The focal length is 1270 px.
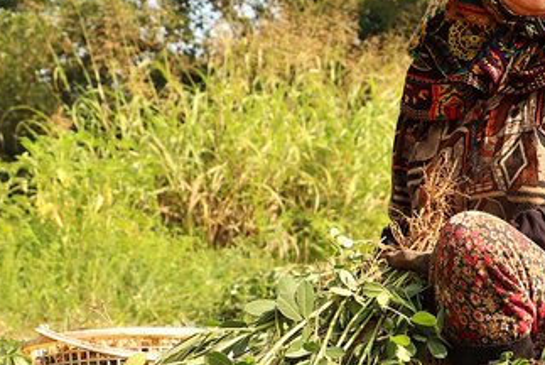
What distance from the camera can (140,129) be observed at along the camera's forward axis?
8274 millimetres

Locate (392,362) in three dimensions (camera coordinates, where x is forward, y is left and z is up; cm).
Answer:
(223, -21, -32)

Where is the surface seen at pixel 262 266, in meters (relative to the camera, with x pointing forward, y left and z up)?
(7.16, 0.06, -0.47)

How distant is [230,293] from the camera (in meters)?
5.50

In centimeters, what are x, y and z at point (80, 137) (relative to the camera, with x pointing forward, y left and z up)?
(806, 121, 28)

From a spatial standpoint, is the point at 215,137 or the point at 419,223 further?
the point at 215,137

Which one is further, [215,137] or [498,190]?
[215,137]

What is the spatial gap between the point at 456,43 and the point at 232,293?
2786 millimetres

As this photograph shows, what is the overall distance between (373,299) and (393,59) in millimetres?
7312

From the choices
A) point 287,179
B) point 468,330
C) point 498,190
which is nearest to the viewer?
point 468,330

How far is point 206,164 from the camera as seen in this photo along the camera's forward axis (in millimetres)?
8070

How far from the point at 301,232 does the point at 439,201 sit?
5.11 meters

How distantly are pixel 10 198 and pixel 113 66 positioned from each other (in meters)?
1.28

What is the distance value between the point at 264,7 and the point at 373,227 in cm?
322

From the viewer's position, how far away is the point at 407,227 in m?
2.92

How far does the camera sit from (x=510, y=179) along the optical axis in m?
2.72

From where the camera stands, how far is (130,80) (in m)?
8.67

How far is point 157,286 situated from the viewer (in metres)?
6.53

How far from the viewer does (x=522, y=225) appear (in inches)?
99.2

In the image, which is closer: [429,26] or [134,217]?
[429,26]

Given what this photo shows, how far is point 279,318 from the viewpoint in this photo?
2.42 metres

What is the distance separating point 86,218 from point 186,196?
32.3 inches

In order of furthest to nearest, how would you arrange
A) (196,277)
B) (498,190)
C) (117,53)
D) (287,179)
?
(117,53), (287,179), (196,277), (498,190)
